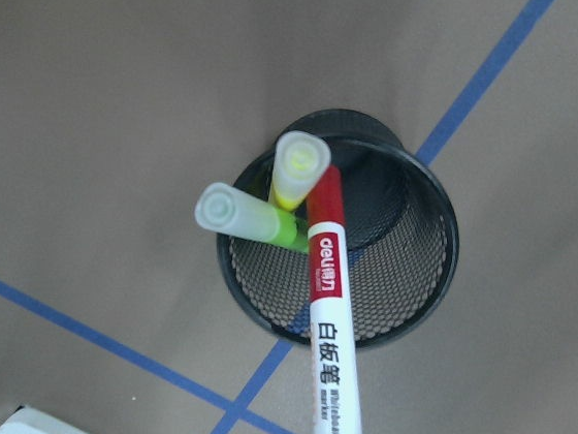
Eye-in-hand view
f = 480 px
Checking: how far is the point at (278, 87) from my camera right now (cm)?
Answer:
25.2 cm.
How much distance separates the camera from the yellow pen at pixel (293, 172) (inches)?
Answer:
6.1 in.
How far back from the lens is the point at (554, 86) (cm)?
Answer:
23.8 cm.
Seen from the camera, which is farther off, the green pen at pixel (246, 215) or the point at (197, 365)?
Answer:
The point at (197, 365).
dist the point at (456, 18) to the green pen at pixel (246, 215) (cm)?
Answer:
15.4 cm.
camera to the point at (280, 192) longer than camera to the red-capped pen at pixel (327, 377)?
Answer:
Yes.
